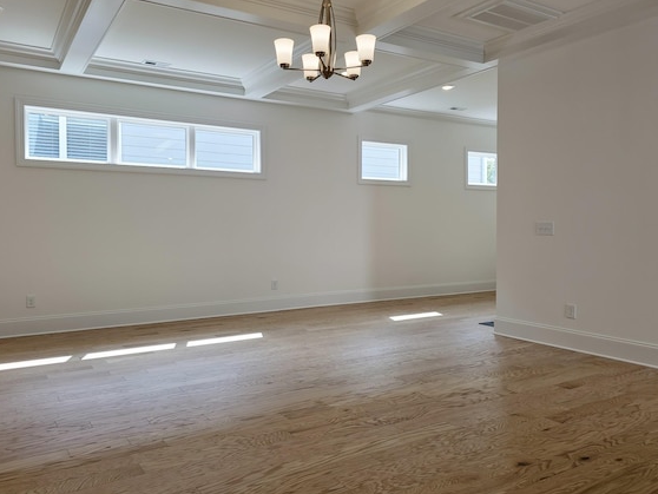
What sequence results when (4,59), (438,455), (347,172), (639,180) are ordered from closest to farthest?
(438,455), (639,180), (4,59), (347,172)

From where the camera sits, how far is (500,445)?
261 cm

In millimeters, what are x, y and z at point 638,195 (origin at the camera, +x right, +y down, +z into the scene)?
(2432, -409, 4027)

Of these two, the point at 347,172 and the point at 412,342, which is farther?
the point at 347,172

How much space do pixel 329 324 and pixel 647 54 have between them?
3887mm

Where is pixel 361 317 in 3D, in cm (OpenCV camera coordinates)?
(39, 85, 624)

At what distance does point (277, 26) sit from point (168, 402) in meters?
2.94

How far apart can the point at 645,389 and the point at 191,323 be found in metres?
4.39

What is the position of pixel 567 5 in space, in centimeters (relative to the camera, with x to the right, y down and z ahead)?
(186, -188, 395)

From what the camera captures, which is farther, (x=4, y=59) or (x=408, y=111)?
(x=408, y=111)

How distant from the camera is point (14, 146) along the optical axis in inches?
203

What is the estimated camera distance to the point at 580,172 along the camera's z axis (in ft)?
14.5

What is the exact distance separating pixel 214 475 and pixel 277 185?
15.5ft

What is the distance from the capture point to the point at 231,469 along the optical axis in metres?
2.38

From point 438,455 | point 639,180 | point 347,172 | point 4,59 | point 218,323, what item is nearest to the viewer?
point 438,455

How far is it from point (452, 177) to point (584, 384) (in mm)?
5082

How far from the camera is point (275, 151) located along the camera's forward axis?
21.8 ft

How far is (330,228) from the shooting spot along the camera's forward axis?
7124 millimetres

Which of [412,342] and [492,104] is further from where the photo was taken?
[492,104]

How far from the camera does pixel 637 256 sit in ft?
13.3

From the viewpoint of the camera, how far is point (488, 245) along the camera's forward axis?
28.2 ft

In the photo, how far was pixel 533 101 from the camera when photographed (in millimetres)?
4767

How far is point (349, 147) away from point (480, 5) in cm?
345
